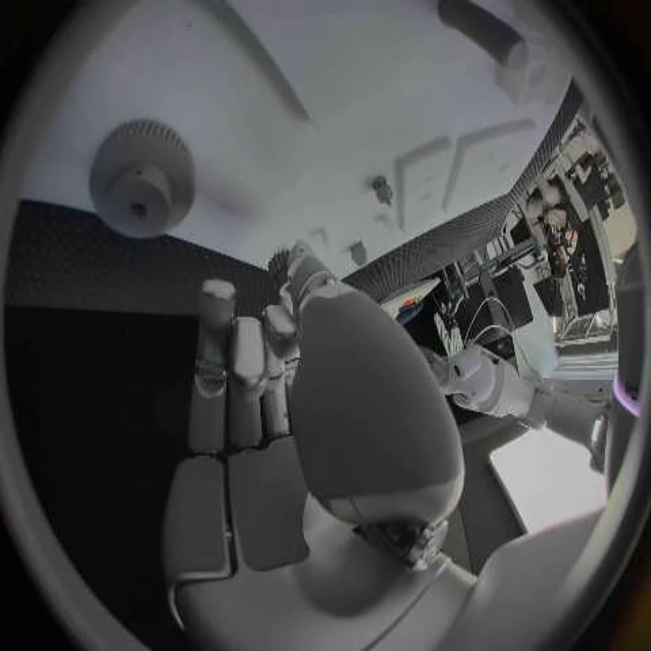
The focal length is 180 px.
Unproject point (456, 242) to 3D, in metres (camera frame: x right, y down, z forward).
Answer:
(0.322, -0.156, 0.342)

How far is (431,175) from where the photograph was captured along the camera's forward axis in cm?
12.6

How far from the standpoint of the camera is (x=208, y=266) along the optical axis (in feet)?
0.507

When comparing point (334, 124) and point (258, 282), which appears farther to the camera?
point (258, 282)

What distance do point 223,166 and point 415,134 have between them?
13.0cm

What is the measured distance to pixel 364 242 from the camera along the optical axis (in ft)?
0.731

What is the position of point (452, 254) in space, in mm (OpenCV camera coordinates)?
(376, -160, 422)

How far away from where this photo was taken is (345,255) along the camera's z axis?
0.241m

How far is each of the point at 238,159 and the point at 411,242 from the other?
0.939 feet

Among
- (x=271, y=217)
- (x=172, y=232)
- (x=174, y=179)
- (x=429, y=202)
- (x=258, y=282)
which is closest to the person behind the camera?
(x=174, y=179)

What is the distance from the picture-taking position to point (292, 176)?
10.6 centimetres

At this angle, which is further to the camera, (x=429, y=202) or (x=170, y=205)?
(x=429, y=202)

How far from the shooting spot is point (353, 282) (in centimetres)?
36.0

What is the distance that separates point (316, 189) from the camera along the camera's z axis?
0.403 ft

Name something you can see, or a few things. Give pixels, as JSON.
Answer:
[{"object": "pale gear", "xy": [141, 178]}, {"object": "board", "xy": [299, 95]}]

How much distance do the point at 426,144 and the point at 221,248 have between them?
183 millimetres

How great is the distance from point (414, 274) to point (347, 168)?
45.8 cm

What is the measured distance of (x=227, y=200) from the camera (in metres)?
0.100
